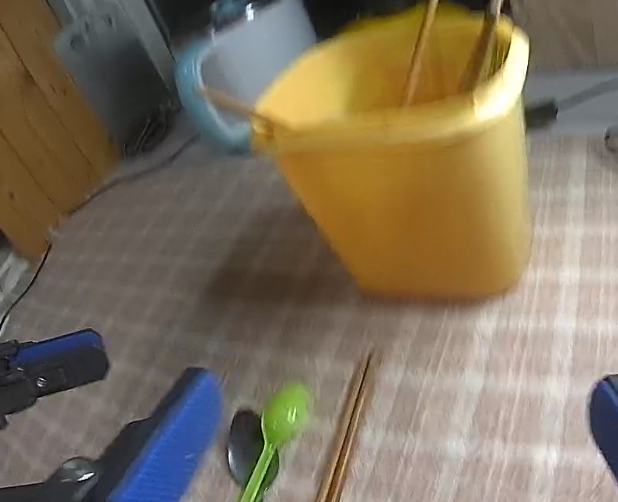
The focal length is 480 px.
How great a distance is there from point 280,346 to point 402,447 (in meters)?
0.119

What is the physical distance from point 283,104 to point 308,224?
5.88 inches

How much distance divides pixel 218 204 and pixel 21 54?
1.407 ft

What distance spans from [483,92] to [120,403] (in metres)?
0.344

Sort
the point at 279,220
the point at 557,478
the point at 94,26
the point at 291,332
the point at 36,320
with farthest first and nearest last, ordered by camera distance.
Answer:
the point at 94,26
the point at 36,320
the point at 279,220
the point at 291,332
the point at 557,478

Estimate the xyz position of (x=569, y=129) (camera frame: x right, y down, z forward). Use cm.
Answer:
(22.0, -10.5, 35.6)

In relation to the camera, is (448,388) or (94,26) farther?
(94,26)

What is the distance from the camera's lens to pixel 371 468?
0.786ft

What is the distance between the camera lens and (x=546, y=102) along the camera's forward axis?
361mm

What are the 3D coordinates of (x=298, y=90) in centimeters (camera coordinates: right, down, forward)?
(-0.8, -9.9, 28.6)

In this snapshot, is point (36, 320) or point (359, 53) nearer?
point (359, 53)

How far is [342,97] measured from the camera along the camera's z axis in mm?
302

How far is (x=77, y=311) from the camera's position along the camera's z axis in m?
0.478

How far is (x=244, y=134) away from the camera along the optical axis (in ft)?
1.776

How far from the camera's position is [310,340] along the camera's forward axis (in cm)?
32.0

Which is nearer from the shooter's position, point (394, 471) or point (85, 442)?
point (394, 471)

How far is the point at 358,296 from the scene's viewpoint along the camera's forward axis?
32.9 cm

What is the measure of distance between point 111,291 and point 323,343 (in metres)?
0.272

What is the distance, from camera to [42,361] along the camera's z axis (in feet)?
0.702

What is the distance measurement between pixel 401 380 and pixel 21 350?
225 mm

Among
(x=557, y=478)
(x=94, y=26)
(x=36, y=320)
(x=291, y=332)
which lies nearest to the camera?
(x=557, y=478)

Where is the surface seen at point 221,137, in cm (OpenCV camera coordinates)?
(-10.2, -12.6, 52.8)

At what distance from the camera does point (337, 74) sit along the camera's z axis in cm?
29.5
